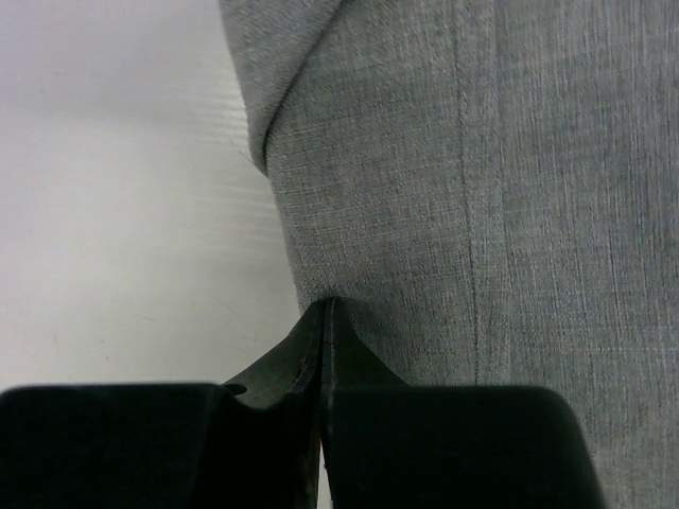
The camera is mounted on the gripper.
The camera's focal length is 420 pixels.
How far away does pixel column 504, row 356 sit from the point where this was shot, in centimeters?
=> about 13.5cm
How far away does pixel column 525, row 206 sit from the point where this was shot, in centimeters?
=> about 12.4cm
How far away does pixel column 193, row 304 sit from the point where this was shot, in centimeters?
=> about 17.4cm
How far away does pixel column 434, row 273 sit from the point where this was shot, in centimeters?
=> about 13.4cm
How far away does pixel column 417, row 374 sit from the point where this was shot, in centimeters?
=> about 14.4cm
How far away does pixel column 389, row 276 sit from the point where this was shot, in centimeters?
=> about 13.8cm
